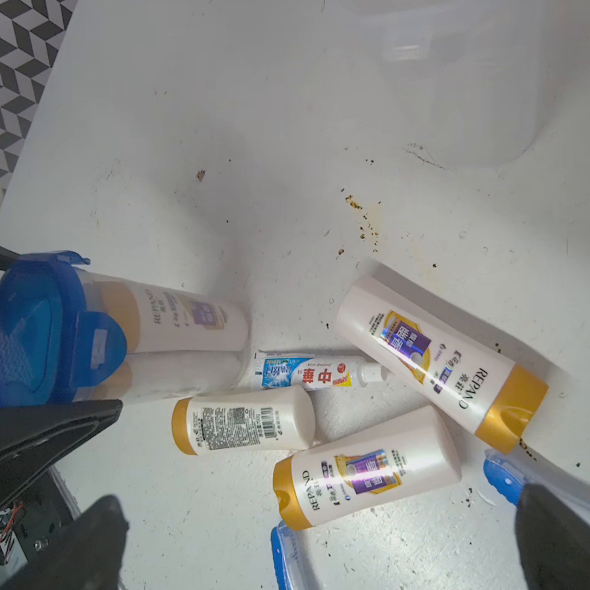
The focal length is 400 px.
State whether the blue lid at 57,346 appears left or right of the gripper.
left

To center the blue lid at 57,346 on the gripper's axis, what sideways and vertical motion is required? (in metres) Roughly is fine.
0.11 metres to the left; 0.02 metres down

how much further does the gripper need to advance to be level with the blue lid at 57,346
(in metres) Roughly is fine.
0.09 metres

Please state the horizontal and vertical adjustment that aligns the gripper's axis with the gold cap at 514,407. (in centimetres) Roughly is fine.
11 centimetres to the right; 5 centimetres down

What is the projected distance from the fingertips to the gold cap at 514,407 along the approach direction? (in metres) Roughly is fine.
0.09 metres

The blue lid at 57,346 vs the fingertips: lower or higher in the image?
higher

